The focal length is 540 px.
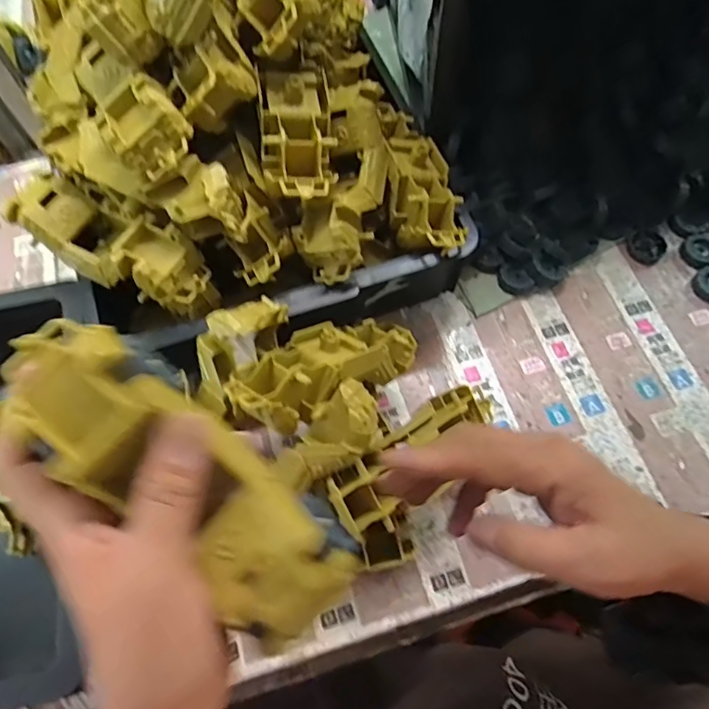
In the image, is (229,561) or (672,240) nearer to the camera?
(229,561)

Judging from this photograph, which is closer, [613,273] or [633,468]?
[633,468]

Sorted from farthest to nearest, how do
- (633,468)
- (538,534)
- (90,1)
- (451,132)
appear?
(451,132) > (633,468) > (90,1) > (538,534)

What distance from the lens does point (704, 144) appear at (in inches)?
21.40

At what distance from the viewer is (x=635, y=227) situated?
22.57 inches

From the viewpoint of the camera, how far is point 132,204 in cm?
41.7

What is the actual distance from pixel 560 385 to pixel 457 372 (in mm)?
98

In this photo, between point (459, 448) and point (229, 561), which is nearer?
point (229, 561)

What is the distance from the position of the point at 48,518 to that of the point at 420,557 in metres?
0.316

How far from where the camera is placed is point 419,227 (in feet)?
1.506

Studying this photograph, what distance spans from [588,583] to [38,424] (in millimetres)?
251

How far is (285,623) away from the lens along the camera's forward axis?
0.737 feet

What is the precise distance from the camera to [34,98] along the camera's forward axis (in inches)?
19.42

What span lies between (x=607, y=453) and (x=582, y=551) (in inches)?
10.54

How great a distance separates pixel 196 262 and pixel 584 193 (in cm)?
39.9

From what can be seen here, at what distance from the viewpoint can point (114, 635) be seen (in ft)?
0.671

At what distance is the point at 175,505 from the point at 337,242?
26.4 centimetres

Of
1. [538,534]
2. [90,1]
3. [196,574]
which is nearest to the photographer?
[196,574]

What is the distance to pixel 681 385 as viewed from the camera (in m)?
0.517

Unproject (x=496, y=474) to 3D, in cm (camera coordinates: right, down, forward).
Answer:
(7.3, 6.2, 27.7)

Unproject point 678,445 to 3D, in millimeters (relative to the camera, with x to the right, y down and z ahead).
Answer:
(297, 83, 493)

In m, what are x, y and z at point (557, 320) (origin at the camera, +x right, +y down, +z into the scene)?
(0.207, -0.035, 0.549)

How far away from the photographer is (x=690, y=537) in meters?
0.277
